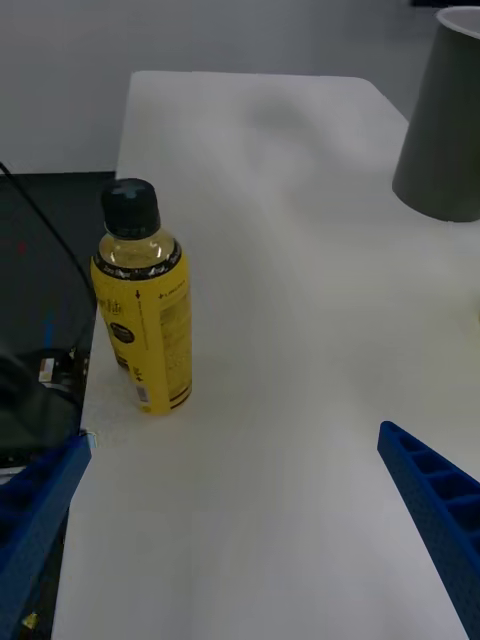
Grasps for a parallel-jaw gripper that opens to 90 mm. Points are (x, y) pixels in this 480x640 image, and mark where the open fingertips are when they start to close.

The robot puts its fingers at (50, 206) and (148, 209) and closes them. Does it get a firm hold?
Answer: No

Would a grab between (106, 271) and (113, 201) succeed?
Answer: Yes

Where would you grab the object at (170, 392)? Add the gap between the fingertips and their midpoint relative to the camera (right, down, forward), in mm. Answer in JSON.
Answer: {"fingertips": [[80, 236], [184, 237]], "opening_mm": 61, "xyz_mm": [-61, -52, 236]}

